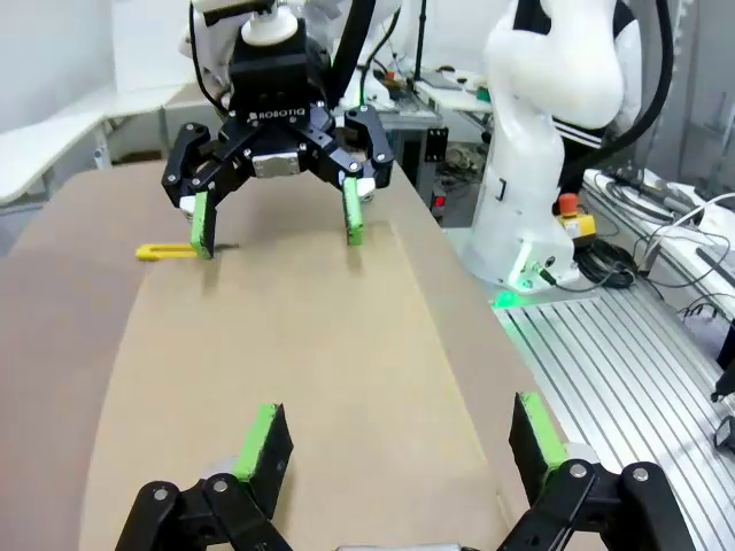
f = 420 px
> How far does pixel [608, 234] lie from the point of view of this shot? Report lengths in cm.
about 81.2 cm
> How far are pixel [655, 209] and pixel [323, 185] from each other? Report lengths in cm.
about 73.4 cm
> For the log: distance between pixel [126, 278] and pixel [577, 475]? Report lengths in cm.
about 43.7 cm
